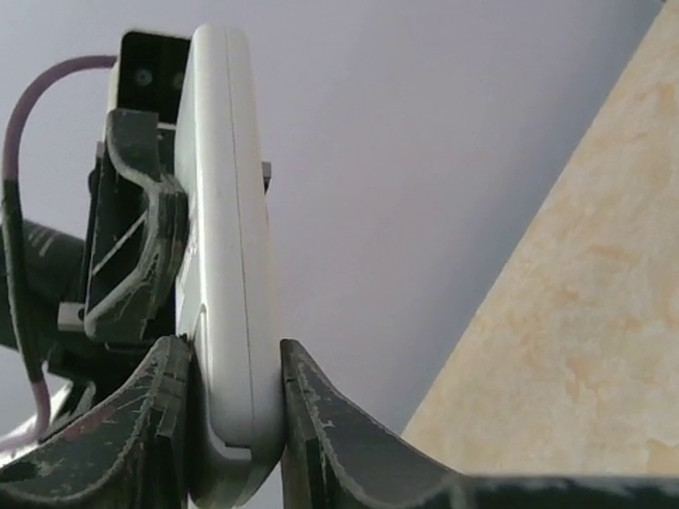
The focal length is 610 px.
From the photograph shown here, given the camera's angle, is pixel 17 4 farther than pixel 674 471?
Yes

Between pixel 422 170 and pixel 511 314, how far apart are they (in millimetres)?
206

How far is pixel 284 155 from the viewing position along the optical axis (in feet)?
2.42

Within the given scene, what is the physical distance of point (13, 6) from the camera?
2.104 ft

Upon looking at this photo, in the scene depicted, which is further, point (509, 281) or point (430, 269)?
point (430, 269)

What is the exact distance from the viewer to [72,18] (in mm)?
658

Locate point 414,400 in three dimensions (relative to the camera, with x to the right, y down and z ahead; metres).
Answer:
(0.096, 0.194, 0.826)

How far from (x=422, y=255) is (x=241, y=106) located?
25.65 inches

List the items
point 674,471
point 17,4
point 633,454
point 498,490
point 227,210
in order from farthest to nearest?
point 17,4 → point 633,454 → point 674,471 → point 227,210 → point 498,490

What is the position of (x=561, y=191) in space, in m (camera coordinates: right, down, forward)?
(0.249, -0.071, 0.733)

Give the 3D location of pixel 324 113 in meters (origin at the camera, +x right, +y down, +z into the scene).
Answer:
(-0.021, -0.170, 0.740)

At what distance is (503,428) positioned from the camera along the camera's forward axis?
607 mm

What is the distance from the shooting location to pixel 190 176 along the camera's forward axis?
0.16 meters

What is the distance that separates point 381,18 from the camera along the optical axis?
73.7cm

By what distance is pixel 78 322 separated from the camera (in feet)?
0.75

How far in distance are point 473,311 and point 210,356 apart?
73.1cm

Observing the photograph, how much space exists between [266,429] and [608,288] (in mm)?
533

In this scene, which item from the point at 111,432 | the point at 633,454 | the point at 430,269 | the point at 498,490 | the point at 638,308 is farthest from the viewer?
the point at 430,269

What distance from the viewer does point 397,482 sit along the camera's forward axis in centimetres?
6.9

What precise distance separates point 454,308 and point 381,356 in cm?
11.3

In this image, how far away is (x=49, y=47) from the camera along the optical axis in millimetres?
657

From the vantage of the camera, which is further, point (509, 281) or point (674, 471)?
point (509, 281)

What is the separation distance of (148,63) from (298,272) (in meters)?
0.50
